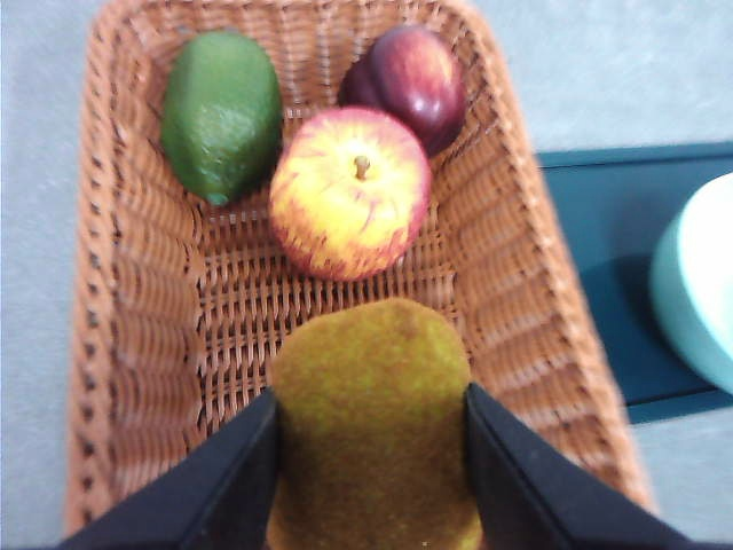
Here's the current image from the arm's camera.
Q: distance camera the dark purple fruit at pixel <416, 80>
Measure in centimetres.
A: 24.0 cm.
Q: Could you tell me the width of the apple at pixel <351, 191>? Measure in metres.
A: 0.065 m.
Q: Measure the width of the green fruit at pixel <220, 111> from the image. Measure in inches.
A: 2.1 in.
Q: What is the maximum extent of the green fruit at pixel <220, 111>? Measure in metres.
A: 0.081 m.
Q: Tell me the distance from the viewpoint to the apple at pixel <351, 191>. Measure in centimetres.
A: 20.6 cm.
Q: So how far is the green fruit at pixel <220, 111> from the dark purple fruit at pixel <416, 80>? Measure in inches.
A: 3.5 in.
